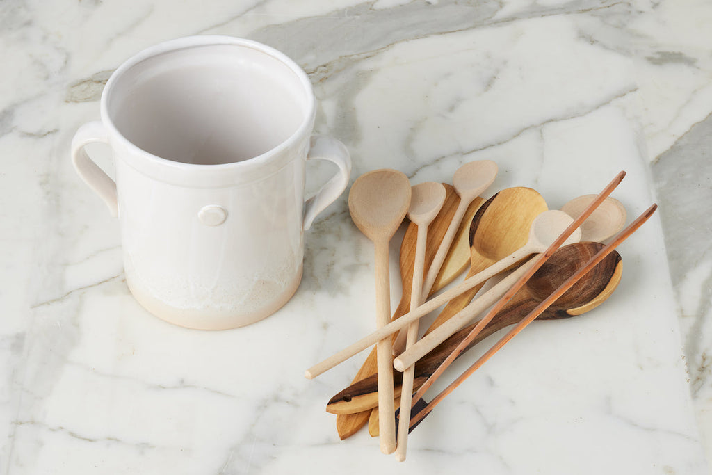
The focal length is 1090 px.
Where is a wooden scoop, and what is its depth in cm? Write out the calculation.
Location: (510, 315)
Opposite edges: (329, 411), (619, 257)
Apparent size = √((619 − 329)² + (411 − 257)²) = 328 px
Actual size ≈ 28.9 cm
Depth = focal length × actual size ÷ apparent size = 1090 × 28.9 ÷ 328 = 96.0 cm
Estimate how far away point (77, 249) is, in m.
1.00
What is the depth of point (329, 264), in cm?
101.4
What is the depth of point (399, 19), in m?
1.26
